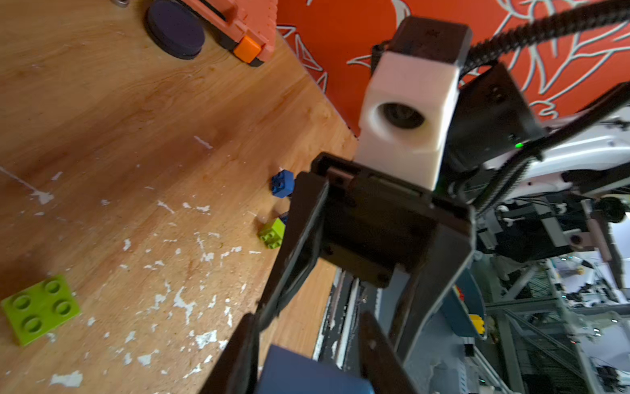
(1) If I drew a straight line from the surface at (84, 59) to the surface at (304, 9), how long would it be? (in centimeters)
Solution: 52.0 cm
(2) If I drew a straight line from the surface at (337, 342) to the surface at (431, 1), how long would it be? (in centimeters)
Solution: 65.9 cm
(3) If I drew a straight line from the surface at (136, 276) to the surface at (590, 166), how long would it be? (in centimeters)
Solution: 52.2 cm
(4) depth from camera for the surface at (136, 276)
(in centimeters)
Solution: 26.5 cm
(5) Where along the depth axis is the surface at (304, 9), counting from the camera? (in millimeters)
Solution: 644 mm
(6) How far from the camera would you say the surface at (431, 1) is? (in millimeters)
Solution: 567 mm
